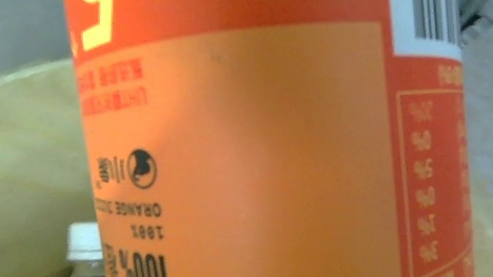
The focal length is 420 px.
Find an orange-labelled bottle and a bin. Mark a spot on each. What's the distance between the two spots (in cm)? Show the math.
Orange-labelled bottle: pixel (252, 152), depth ≈ 4.9 cm
Bin: pixel (20, 162), depth ≈ 17.2 cm
Difference across the image ≈ 11.4 cm
Depth difference = 17.2 − 4.9 = 12.3 cm
Total distance = √(difference across the image² + depth difference²) = √(11.4² + 12.3²) = 16.8 cm
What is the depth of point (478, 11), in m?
0.606
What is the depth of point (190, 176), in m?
0.050
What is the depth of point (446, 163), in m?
0.060
